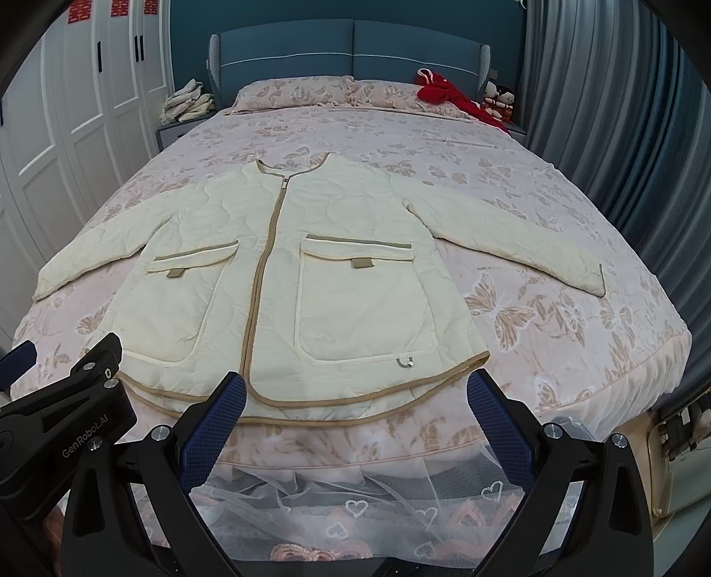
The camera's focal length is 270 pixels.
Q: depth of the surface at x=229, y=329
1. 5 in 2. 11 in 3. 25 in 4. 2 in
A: 2
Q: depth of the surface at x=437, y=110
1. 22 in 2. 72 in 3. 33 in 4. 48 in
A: 4
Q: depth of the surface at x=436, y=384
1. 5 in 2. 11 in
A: 2
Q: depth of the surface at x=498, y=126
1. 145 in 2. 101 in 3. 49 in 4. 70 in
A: 3
